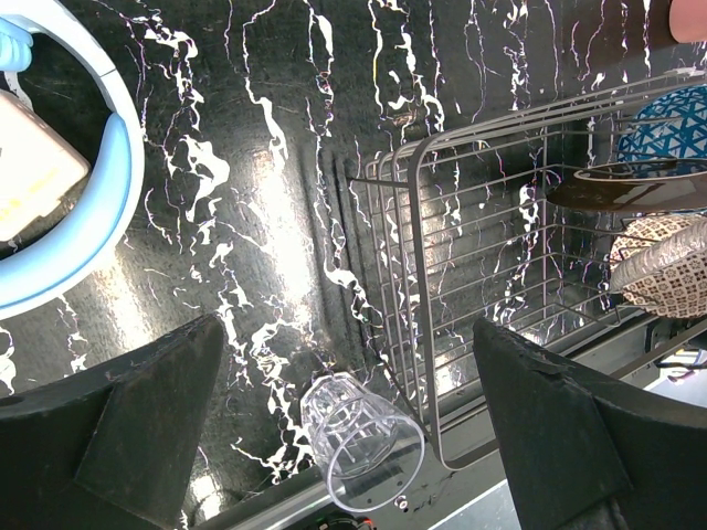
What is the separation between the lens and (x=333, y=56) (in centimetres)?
32.0

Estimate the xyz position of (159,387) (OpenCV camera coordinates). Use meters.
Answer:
(-0.046, 0.027, 0.100)

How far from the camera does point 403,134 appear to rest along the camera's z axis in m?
0.362

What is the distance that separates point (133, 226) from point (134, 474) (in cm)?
23.8

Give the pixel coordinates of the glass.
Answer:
(359, 441)

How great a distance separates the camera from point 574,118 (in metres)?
0.422

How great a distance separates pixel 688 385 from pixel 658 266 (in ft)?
1.318

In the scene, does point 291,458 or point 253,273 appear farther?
point 291,458

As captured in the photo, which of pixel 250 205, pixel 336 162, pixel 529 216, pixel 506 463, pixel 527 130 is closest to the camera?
pixel 506 463

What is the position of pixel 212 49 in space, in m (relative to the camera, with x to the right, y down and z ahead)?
(-0.095, -0.147, 0.284)

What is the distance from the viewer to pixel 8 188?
0.210 m

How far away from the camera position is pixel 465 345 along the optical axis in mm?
458

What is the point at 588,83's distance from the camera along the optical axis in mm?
440

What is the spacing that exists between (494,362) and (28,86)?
293mm

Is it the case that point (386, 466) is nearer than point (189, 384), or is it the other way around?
point (189, 384)

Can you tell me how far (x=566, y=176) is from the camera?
18.03 inches

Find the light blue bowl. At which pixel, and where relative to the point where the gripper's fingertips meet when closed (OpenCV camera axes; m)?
[112, 187], offset (-0.137, -0.066, 0.094)

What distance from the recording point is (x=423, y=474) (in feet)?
1.560

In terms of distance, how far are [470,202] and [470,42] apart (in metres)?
0.139
